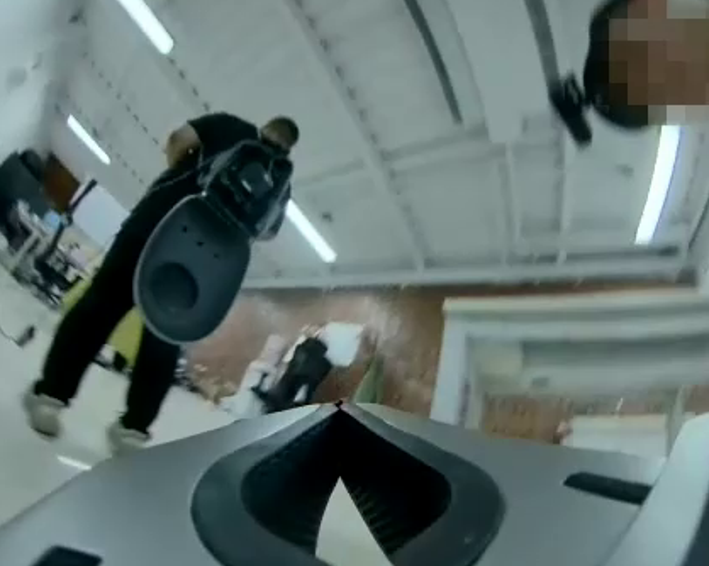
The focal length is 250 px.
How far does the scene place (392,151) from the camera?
2.47 m

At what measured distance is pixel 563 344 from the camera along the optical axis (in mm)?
474

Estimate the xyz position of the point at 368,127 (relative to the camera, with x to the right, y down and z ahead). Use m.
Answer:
(0.164, -1.546, 2.326)

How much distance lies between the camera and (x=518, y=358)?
1.751 feet

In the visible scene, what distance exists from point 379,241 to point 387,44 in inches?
95.26

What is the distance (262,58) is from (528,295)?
376.8 centimetres

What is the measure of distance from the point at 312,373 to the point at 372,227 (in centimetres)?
205.8

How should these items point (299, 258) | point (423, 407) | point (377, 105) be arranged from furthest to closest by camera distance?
point (299, 258) > point (423, 407) > point (377, 105)

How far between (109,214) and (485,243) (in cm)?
762.0

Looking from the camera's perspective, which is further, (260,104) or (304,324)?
(304,324)

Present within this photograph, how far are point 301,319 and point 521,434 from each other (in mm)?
3293

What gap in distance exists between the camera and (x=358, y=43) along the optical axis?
1.68 meters

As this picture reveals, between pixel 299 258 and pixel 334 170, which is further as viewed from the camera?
pixel 299 258

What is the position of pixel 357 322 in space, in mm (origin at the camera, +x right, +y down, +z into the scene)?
(40, 554, 3538)

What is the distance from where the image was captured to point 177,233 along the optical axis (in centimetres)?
66.3

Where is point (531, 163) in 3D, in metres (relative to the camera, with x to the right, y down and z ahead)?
(1.706, -1.120, 2.078)

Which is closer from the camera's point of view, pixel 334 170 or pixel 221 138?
pixel 221 138

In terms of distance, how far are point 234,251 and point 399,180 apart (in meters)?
2.37

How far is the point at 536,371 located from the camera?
1.624 ft

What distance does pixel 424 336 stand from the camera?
296.2 cm

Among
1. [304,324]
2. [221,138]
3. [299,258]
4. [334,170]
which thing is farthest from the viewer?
[299,258]

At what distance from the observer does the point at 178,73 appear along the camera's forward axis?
2130mm

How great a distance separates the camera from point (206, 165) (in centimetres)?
77.6
